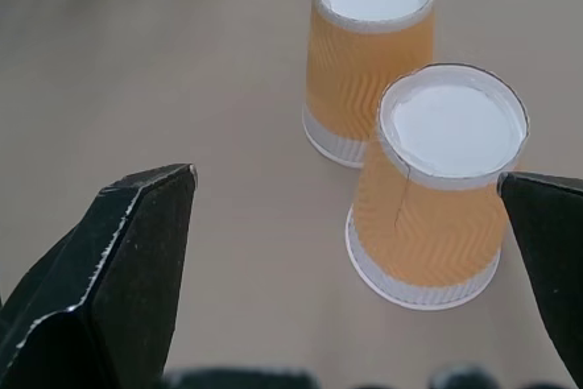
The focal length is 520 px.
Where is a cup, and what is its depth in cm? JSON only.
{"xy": [426, 222], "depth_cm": 18.5}
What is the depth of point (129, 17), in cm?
34.9
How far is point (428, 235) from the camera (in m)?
0.190
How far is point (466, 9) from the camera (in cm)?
34.3
